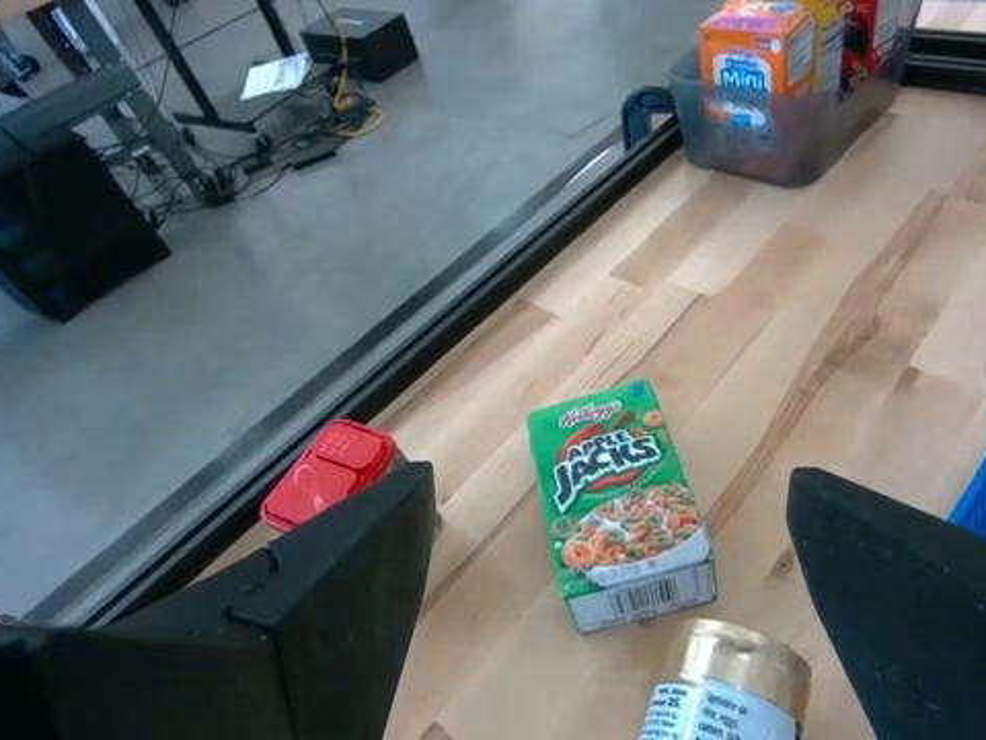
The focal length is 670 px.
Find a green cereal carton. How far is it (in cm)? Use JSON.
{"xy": [625, 531], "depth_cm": 32.6}
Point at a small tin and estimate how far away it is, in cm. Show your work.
Position in the image: (732, 691)
Opposite edges: (662, 679), (810, 679)
Size in the image = 810 − 662 = 148 px
True size ≈ 5.9 cm
Distance = focal length × true size ÷ size in the image = 670 × 5.9 ÷ 148 = 26.7 cm
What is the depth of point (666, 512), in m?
0.328
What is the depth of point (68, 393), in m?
2.253
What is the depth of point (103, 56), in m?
2.690
